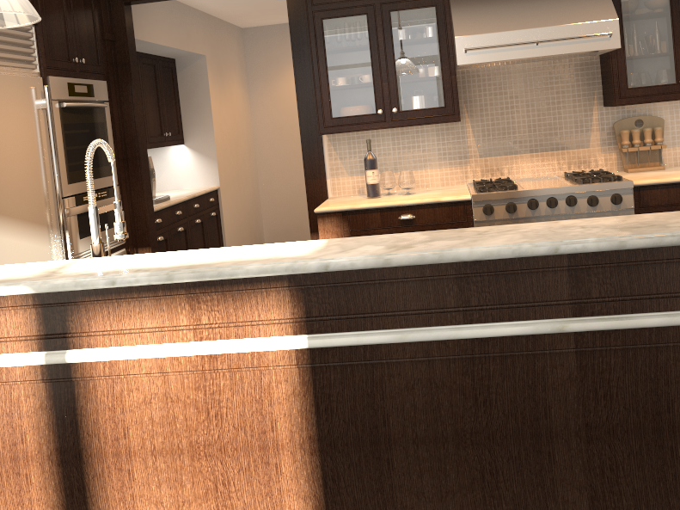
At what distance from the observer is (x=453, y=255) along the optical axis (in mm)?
1796

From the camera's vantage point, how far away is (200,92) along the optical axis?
7165 millimetres

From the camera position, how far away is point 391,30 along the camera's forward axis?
4.63 metres

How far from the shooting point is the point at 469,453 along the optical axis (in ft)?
6.27

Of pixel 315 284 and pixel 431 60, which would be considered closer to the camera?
pixel 315 284

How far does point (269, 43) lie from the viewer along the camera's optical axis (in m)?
8.52

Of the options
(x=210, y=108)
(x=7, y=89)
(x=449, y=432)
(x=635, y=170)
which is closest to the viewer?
(x=449, y=432)

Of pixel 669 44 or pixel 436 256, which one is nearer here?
pixel 436 256

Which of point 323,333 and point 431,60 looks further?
point 431,60

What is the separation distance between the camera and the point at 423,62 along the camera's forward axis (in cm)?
465

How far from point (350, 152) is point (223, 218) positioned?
2587 mm

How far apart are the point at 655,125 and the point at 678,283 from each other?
3.35 m

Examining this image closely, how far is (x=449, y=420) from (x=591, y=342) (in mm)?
387

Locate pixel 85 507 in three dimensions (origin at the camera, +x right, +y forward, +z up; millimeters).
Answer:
(-658, 2072, -647)

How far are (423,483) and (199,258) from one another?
80 centimetres

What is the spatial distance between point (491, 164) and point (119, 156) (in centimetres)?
253

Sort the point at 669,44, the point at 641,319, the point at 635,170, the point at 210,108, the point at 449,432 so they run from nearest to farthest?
the point at 641,319, the point at 449,432, the point at 669,44, the point at 635,170, the point at 210,108

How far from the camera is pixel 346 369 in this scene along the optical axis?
1.91 meters

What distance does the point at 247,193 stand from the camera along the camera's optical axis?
829 cm

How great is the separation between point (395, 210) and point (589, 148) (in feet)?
4.65

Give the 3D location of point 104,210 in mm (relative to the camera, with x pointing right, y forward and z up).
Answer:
(-761, 2459, 145)

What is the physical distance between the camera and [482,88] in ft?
16.1

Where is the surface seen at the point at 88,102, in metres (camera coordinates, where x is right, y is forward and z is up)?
(-1.60, 4.75, 0.96)
